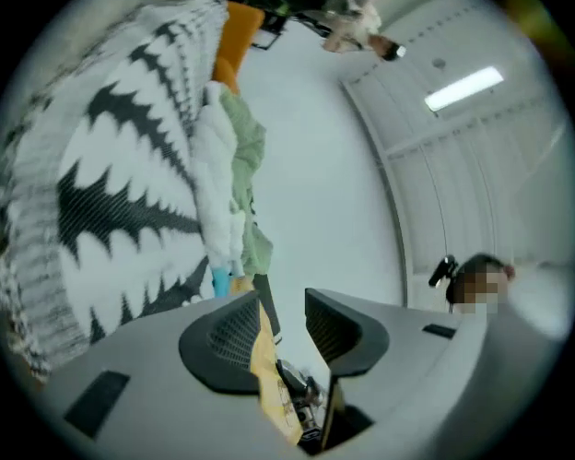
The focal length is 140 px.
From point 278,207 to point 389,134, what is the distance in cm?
232.3

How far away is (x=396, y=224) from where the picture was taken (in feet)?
5.725

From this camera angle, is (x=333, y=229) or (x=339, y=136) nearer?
(x=333, y=229)

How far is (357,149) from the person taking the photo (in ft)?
5.111

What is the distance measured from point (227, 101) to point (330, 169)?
3.558 ft

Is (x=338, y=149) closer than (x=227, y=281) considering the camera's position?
No

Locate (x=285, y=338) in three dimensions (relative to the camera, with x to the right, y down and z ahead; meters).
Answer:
(-0.011, 0.684, 0.750)

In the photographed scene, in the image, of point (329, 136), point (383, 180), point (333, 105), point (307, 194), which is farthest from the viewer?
point (383, 180)

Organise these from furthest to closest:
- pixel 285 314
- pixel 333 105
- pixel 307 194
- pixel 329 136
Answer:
pixel 333 105 > pixel 329 136 > pixel 307 194 > pixel 285 314

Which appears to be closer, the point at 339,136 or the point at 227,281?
the point at 227,281

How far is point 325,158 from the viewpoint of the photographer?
1183 millimetres

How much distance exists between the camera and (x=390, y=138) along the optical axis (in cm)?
167.3

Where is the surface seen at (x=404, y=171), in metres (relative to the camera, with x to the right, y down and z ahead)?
(1.724, -0.845, 1.623)

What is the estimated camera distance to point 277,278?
78.7 centimetres

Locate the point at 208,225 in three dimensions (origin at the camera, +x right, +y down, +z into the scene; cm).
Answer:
(-15.3, -0.9, 24.9)

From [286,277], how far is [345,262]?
0.561m

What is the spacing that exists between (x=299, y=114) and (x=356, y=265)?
1.519m

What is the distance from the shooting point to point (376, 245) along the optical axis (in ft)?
4.612

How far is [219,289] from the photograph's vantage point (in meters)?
0.310

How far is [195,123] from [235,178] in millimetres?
245

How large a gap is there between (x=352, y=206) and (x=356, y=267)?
22.39 inches

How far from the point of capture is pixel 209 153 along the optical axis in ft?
0.687

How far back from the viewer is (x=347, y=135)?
1518 millimetres
